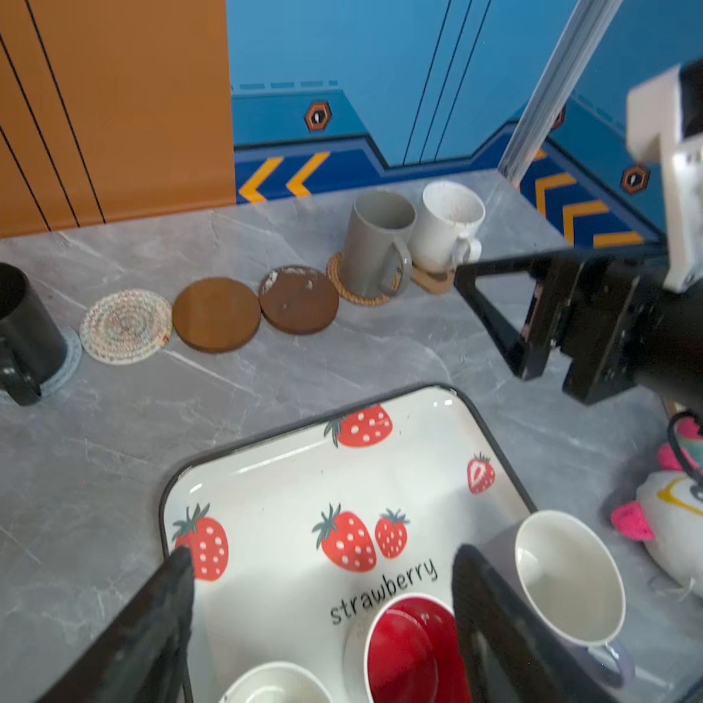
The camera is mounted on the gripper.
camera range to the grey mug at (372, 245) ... 48 centimeters
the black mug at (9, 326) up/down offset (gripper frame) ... down: 6 centimeters
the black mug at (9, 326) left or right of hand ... left
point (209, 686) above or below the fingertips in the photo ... below
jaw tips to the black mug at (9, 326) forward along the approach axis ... 27 centimeters
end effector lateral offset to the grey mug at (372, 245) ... right: 6 centimeters
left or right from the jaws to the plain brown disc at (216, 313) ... left
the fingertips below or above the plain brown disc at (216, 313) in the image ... below
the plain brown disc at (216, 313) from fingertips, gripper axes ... left: 13 centimeters, then down: 10 centimeters, then forward: 40 centimeters
